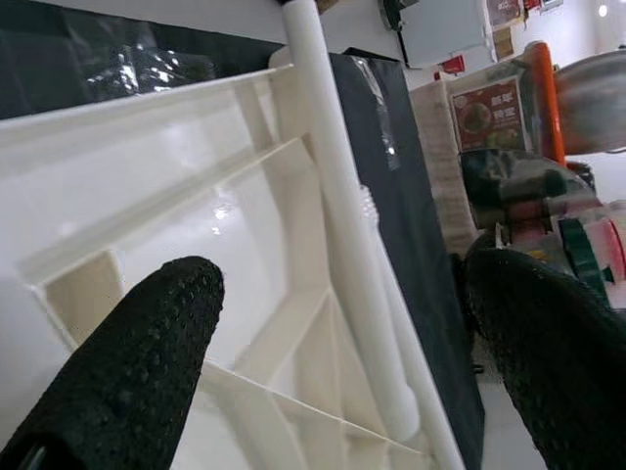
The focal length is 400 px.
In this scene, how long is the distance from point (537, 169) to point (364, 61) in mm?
698

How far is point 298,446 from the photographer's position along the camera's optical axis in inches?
9.75

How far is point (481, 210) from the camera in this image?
1.09 metres

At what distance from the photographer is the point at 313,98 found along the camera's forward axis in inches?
11.24

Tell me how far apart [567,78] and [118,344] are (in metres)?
1.19

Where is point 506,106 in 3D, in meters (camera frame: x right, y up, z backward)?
(0.469, 0.314, -0.974)

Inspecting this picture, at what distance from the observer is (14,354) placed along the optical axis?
111 millimetres

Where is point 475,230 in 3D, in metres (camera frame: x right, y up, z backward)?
(0.419, 0.008, -1.038)

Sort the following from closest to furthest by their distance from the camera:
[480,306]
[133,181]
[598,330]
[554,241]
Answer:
[598,330] → [480,306] → [133,181] → [554,241]

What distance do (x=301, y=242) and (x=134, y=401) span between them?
0.817 ft

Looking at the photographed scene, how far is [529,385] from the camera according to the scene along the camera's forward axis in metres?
0.07

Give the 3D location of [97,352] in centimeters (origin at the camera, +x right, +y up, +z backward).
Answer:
(-3.4, -1.9, -6.2)

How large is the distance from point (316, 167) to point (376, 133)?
0.25 meters

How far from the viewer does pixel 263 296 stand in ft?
0.88

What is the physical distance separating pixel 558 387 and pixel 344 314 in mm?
277

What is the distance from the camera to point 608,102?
0.94 meters

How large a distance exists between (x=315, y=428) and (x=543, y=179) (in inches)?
38.88

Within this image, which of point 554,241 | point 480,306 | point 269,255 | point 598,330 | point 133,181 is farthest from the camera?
point 554,241

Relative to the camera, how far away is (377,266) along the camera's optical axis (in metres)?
0.34

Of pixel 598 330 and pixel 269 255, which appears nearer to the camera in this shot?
pixel 598 330

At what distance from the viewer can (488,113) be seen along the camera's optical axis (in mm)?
995

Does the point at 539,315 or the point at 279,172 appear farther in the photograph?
the point at 279,172
